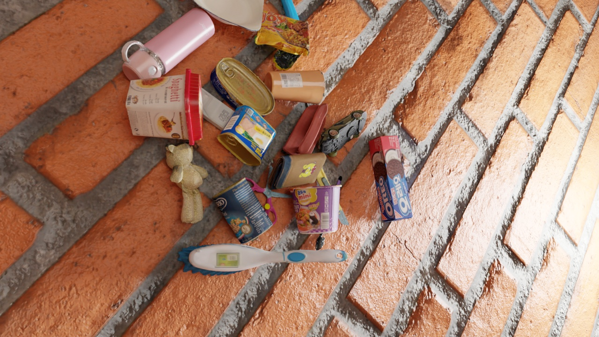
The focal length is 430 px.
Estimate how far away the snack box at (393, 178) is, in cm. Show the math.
Edges: (383, 136), (397, 220)
Real size parallel to the image plane ≈ 20.8 cm
Apparent size = √((397 − 383)² + (220 − 136)²) = 85 px
Distance from the camera = focal length × real size ÷ apparent size = 430 × 20.8 ÷ 85 = 105.2 cm
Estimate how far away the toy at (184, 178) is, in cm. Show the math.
Edges: (182, 143), (198, 222)
Real size parallel to the image plane ≈ 15.2 cm
Apparent size = √((198 − 182)² + (222 − 143)²) = 81 px
Distance from the camera = focal length × real size ÷ apparent size = 430 × 15.2 ÷ 81 = 80.7 cm
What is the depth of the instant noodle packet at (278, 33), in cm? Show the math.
Edges: (257, 32), (309, 45)
Real size parallel to the image plane ≈ 12.2 cm
Apparent size = √((309 − 257)² + (45 − 32)²) = 54 px
Distance from the camera = focal length × real size ÷ apparent size = 430 × 12.2 ÷ 54 = 97.1 cm
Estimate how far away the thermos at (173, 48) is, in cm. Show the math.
Edges: (122, 70), (213, 23)
Real size parallel to the image plane ≈ 19.9 cm
Apparent size = √((213 − 122)² + (70 − 23)²) = 102 px
Distance from the camera = focal length × real size ÷ apparent size = 430 × 19.9 ÷ 102 = 83.9 cm
